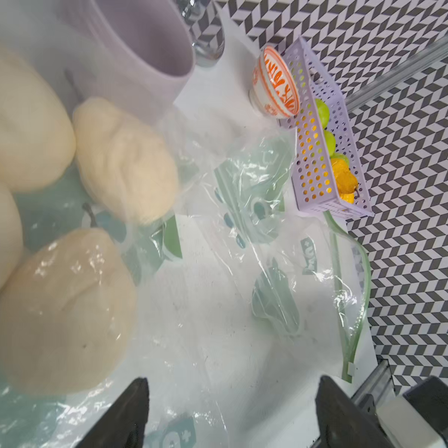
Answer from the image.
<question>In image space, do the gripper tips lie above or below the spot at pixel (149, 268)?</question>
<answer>below</answer>
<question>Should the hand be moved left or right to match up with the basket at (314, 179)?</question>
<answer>right</answer>
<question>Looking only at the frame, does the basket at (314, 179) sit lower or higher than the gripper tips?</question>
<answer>higher</answer>
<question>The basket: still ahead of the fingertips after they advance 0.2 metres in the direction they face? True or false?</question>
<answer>true</answer>
